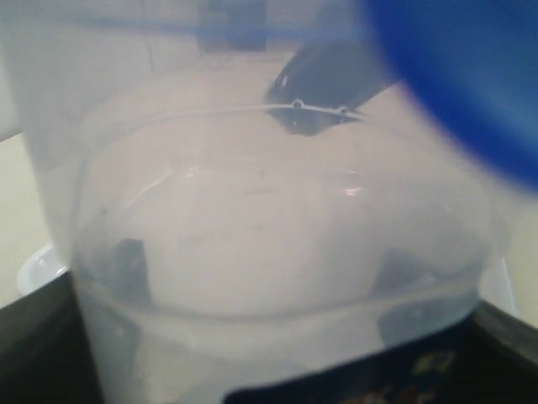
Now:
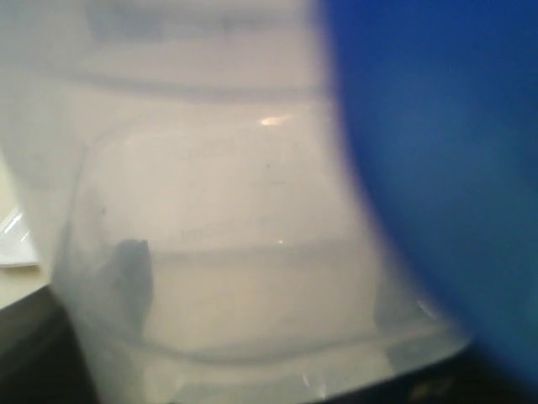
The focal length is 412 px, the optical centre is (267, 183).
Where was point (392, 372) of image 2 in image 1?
on the gripper
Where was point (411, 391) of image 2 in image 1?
on the gripper
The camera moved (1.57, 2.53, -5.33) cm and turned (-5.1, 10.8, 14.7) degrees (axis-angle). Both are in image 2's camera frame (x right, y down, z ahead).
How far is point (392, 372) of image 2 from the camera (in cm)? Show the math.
In image 1: it moves with the camera, so can't triangulate
Depth ≈ 5.8 cm
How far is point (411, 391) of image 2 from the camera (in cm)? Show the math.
In image 1: it moves with the camera, so can't triangulate
Depth ≈ 5.2 cm
